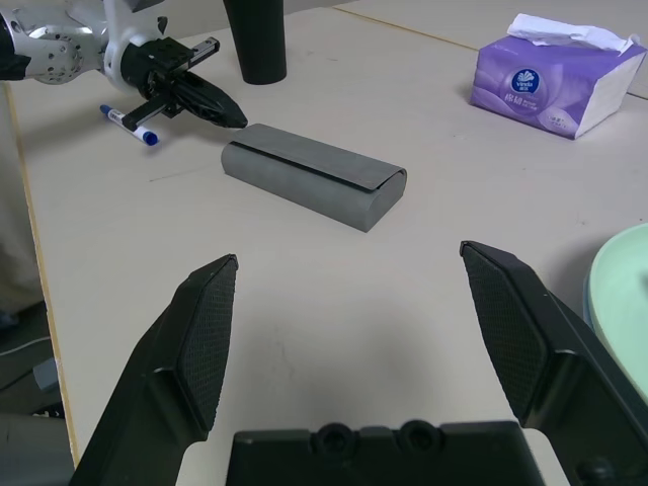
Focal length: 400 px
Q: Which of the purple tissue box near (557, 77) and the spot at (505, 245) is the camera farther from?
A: The purple tissue box near (557, 77) is the more distant one.
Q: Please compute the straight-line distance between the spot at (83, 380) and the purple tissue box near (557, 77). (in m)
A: Best guess: 0.441 metres.
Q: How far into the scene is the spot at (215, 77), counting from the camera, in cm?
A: Close to 56.3 centimetres.
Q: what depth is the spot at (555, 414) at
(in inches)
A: Somewhere near 3.2 inches.
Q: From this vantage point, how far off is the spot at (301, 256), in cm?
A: 28.3 centimetres.
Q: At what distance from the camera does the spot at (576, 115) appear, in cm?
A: It's about 36.2 centimetres away.
